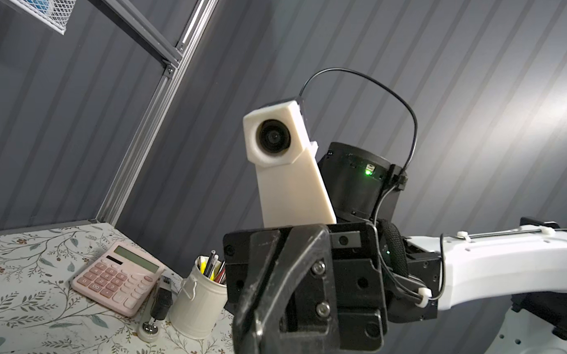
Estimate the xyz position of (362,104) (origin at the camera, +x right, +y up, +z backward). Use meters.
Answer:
(0.184, 0.159, -0.692)

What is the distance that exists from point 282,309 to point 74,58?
587mm

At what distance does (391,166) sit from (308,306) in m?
0.152

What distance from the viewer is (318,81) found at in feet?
2.314

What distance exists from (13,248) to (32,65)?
0.972ft

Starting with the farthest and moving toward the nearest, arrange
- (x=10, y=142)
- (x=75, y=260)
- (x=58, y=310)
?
(x=75, y=260)
(x=10, y=142)
(x=58, y=310)

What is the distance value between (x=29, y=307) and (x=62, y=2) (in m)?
0.393

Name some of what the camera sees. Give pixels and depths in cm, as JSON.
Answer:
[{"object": "pink calculator", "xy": [120, 281], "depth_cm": 49.0}, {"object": "small black gadget", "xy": [161, 307], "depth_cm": 44.1}]

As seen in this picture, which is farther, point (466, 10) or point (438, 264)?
point (466, 10)

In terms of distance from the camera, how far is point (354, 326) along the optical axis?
16.0 cm

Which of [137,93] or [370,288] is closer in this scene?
[370,288]

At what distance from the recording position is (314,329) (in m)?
0.149

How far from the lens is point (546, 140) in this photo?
650 millimetres

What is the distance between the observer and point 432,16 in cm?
68.6

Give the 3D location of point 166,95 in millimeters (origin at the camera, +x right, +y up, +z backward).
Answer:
(-316, 203, -726)

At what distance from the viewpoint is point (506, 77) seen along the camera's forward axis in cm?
66.4

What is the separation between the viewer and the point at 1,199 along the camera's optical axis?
18.17 inches

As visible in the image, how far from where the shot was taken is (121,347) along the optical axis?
39.0 centimetres
